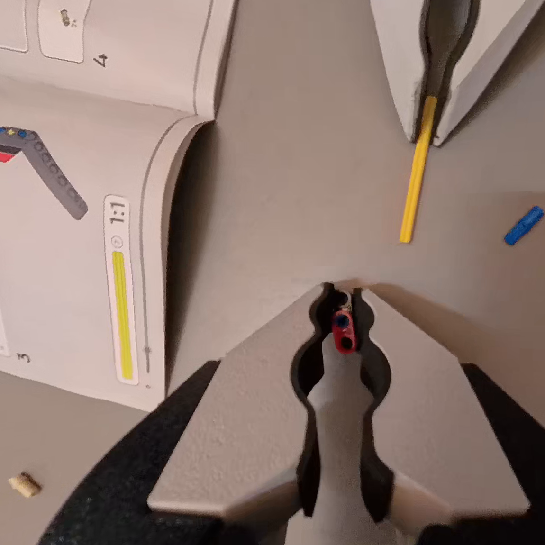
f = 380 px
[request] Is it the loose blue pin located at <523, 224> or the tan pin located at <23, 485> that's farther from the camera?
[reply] tan pin
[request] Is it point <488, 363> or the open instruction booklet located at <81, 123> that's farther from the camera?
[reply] open instruction booklet located at <81, 123>
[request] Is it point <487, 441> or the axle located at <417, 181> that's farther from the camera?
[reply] axle located at <417, 181>
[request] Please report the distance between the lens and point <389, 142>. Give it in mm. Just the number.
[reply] 155
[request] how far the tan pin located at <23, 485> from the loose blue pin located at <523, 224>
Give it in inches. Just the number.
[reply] 9
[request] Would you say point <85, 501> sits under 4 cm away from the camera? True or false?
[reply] false
